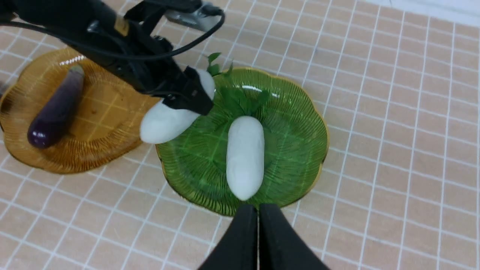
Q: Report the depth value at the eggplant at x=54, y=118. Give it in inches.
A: 19.7 inches or so.
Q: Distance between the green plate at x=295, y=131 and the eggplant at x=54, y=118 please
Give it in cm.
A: approx 36.2 centimetres
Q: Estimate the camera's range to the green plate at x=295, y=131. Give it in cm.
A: That's 53.8 centimetres.
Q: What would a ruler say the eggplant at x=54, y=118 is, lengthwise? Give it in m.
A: Approximately 0.136 metres.
